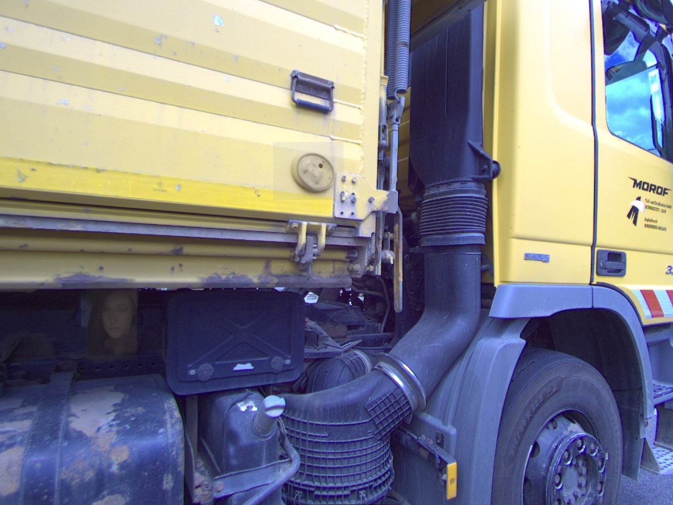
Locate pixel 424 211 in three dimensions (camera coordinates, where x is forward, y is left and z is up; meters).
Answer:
(1.76, -0.38, 0.17)

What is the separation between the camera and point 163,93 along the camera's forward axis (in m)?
1.28

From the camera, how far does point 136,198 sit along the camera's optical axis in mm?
1231

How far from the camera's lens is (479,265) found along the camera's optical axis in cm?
169

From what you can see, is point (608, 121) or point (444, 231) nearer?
point (444, 231)

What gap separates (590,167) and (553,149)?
39 cm

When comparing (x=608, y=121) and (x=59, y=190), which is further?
(x=608, y=121)

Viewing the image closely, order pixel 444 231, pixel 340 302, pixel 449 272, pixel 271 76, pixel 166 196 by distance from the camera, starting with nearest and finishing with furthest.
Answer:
pixel 271 76 → pixel 166 196 → pixel 444 231 → pixel 449 272 → pixel 340 302

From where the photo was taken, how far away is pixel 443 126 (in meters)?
1.71

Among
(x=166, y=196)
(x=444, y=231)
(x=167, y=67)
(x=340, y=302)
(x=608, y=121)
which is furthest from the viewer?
(x=340, y=302)

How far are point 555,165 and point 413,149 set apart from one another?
0.58 meters

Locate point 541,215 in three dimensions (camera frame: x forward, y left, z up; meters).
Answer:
(1.56, -0.79, 0.14)

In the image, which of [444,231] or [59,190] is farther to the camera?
[444,231]

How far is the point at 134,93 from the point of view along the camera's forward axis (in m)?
1.24

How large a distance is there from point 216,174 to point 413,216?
991mm

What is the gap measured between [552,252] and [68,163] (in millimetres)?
1610

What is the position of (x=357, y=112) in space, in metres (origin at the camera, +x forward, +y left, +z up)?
(1.22, -0.06, 0.40)

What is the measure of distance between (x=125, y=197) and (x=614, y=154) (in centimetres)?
210

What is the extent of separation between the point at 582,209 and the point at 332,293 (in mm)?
1884

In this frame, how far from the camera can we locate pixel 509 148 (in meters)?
1.47

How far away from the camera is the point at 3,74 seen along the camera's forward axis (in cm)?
105

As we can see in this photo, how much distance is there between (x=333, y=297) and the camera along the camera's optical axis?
129 inches

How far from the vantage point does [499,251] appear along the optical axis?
1.46 metres
